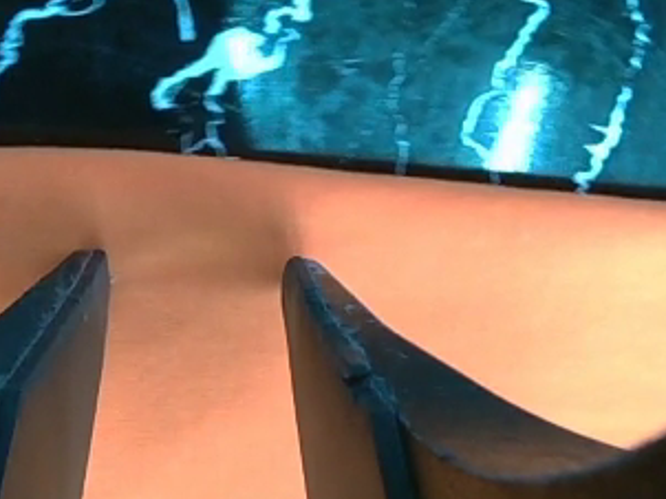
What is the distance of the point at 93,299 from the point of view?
128 millimetres

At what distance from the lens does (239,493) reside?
0.181 m

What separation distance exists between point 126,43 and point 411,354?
69 millimetres

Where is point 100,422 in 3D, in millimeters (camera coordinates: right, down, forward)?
(-45, 33, 164)

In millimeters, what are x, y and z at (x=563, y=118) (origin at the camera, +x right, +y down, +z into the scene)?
(42, -25, 165)

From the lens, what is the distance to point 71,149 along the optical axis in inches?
5.48

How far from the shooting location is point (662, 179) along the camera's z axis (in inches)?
7.01

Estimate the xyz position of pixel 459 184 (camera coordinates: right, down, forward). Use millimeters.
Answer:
(23, -12, 164)

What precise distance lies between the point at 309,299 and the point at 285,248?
38mm

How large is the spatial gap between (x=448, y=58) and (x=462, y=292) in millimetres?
47

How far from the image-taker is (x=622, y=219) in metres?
0.179

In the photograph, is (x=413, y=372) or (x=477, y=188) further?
(x=477, y=188)

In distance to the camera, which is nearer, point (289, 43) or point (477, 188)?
point (289, 43)

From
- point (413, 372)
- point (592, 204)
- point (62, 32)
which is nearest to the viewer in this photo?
point (413, 372)

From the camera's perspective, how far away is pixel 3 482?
76mm

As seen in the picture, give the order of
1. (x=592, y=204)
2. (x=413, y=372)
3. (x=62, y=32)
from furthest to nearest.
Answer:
(x=592, y=204) > (x=62, y=32) > (x=413, y=372)

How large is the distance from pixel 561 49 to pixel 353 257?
0.053 meters

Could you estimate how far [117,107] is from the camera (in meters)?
0.139

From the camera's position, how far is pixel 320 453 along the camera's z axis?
109mm

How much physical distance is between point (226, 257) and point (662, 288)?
0.092 m

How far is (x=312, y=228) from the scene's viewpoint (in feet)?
0.522

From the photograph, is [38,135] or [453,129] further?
[453,129]

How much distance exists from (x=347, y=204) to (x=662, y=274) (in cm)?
7.1
